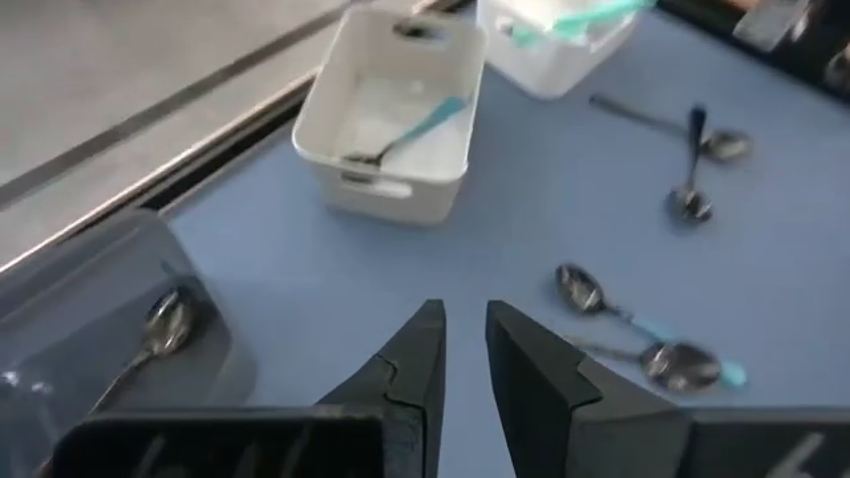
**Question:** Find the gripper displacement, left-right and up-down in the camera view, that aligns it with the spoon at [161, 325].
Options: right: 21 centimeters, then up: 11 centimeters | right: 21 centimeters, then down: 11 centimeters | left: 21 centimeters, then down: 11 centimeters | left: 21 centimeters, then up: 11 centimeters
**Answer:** left: 21 centimeters, then down: 11 centimeters

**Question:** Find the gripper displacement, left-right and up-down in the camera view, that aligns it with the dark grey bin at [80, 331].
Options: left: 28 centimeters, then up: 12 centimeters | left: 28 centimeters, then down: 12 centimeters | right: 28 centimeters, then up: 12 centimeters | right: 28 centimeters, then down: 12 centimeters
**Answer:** left: 28 centimeters, then down: 12 centimeters

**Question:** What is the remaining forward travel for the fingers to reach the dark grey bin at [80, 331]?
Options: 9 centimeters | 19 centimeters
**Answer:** 19 centimeters

